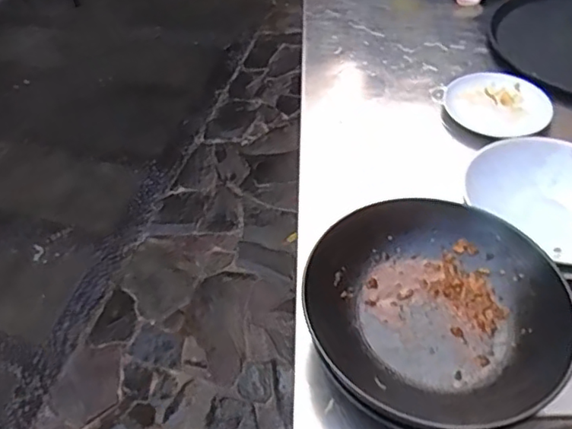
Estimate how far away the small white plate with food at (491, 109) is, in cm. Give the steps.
Edges: (443, 93), (553, 118)
True size: about 16.6 cm
Size in pixels = sqrt((553 - 443)^2 + (118 - 93)^2) = 113 px
Focal length: about 580 px
Distance from the camera = focal length * true size / size in pixels = 580 * 16.6 / 113 = 85.2 cm
